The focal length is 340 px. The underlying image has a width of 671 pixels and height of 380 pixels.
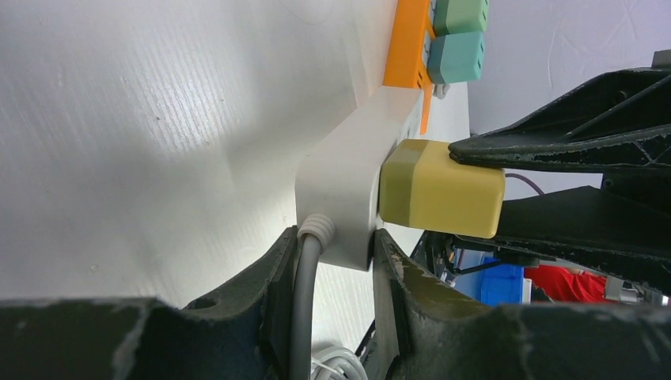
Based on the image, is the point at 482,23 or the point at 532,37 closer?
the point at 482,23

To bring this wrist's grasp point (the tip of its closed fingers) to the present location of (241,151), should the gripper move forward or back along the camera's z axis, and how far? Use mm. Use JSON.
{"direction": "forward", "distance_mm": 25}

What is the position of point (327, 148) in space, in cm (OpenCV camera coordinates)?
(-0.5, -1.8, 14.4)

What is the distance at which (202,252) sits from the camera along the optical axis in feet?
0.513

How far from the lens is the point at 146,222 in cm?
13.3

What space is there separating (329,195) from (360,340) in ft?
0.694

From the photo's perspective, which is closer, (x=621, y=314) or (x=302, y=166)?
(x=621, y=314)

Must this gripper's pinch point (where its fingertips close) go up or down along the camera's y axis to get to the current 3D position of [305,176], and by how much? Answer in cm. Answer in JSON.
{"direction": "up", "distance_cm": 2.4}

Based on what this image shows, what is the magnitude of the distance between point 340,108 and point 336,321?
0.161 metres

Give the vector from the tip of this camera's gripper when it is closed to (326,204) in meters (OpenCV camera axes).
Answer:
(-0.004, -0.014, -0.018)

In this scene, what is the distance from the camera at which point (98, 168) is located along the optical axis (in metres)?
0.118

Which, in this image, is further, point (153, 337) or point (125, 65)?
point (125, 65)

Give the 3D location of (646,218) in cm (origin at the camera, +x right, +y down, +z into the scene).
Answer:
(11.5, 1.0, 12.7)

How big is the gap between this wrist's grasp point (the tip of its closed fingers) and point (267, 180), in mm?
62

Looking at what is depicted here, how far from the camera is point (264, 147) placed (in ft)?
0.615

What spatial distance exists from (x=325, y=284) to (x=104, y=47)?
18.8 cm

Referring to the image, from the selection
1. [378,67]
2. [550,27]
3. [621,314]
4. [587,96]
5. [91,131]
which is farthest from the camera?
[550,27]

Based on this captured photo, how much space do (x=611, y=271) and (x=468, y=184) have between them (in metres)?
0.057

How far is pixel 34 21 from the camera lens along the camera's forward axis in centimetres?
10.2

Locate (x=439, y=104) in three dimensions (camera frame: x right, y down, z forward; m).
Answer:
(0.137, -0.120, 0.476)

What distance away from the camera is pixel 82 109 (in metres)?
0.113

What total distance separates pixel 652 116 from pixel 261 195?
0.171 meters

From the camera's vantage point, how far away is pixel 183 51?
14.4 cm

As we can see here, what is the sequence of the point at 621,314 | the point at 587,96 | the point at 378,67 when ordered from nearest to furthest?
the point at 621,314
the point at 587,96
the point at 378,67

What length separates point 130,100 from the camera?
12.6 cm

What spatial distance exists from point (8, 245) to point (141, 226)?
0.038 meters

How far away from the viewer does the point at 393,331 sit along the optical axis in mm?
88
